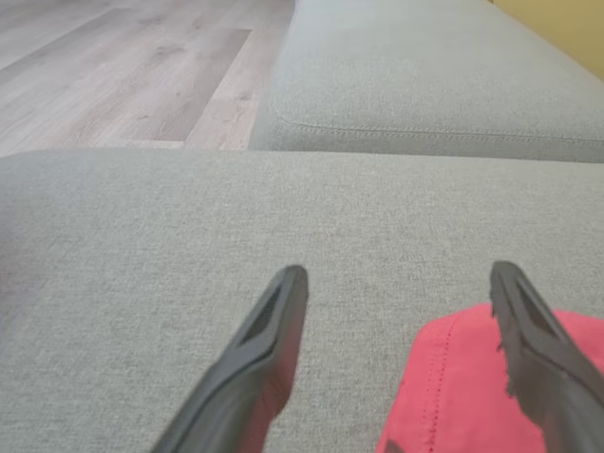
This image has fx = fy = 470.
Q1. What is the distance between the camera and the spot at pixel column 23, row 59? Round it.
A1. 185 cm

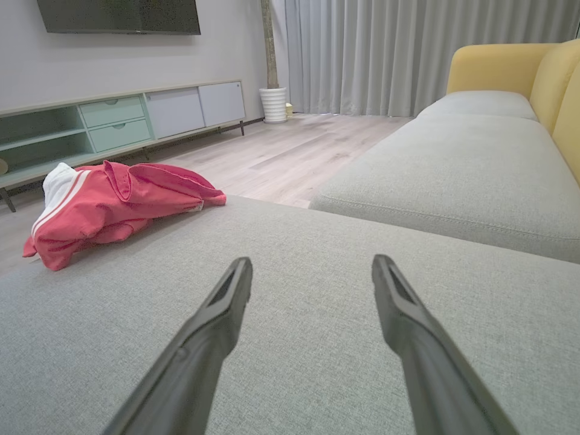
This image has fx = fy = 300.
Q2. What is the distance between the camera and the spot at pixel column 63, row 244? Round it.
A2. 40 cm

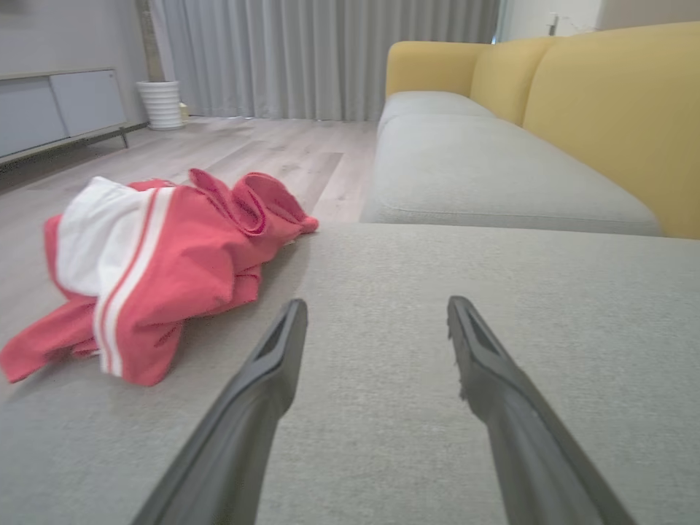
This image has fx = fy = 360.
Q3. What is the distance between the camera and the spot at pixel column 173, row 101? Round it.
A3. 315 cm

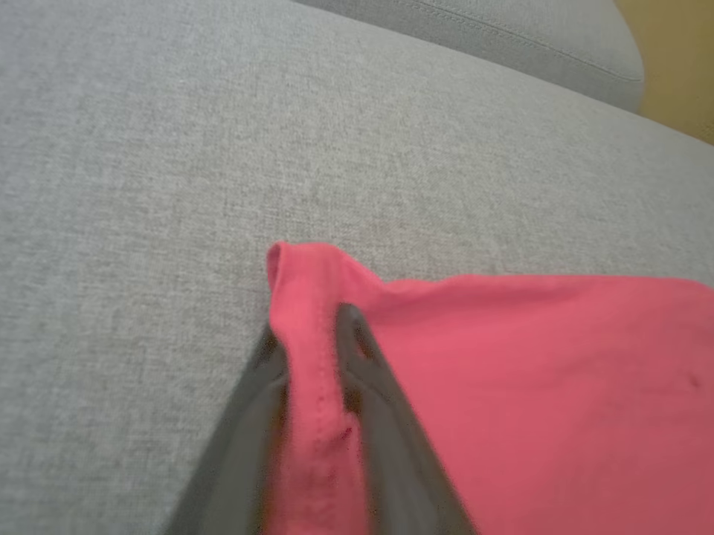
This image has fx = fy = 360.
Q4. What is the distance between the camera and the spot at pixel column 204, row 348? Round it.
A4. 9 cm

